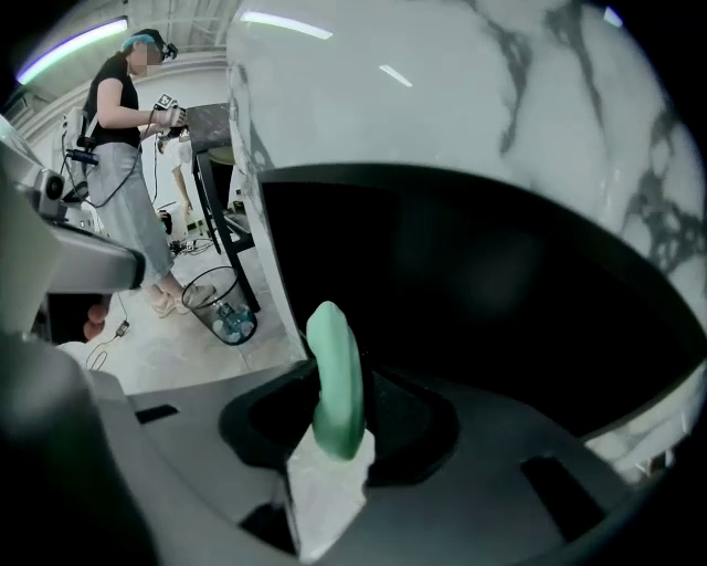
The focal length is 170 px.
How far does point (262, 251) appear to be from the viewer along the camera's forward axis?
0.721 feet

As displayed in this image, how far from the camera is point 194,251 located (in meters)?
1.38

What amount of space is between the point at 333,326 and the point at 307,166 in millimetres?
91

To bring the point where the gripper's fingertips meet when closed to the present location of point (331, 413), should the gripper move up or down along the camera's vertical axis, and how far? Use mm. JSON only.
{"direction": "down", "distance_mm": 22}

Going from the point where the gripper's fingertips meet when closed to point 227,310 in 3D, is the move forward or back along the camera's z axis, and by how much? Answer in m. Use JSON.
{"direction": "forward", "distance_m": 0.414}

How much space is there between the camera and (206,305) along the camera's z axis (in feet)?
1.45

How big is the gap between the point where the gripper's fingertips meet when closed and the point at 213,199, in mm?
645

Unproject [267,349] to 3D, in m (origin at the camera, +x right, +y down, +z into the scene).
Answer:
(-0.316, 0.273, 0.608)

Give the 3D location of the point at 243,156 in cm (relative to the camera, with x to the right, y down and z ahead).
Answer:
(-11.0, -13.4, 13.6)

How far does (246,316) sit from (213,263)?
889 mm

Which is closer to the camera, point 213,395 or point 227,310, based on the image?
point 213,395

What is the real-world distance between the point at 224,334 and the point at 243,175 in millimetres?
648

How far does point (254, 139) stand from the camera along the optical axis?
0.348ft

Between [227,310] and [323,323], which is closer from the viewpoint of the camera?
[323,323]

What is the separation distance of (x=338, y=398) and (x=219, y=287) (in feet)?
2.67

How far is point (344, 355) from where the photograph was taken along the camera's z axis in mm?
90

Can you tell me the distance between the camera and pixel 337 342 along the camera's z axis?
3.68 inches

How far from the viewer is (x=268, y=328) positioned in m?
0.69

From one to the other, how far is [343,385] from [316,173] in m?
0.12

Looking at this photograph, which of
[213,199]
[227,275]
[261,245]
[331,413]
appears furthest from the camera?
[227,275]

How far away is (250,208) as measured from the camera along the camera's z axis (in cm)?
18.2

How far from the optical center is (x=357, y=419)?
8.0 centimetres

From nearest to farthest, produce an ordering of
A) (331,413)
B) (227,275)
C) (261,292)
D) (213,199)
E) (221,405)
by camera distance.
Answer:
(221,405)
(331,413)
(213,199)
(227,275)
(261,292)

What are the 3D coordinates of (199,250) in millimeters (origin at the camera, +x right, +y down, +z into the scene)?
(-1533, -332, 1388)

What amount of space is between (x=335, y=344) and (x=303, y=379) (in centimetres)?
2.6

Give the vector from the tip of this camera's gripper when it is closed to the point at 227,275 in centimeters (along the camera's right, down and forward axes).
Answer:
(-49.1, -7.9, 50.2)

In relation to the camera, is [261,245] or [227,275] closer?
[261,245]
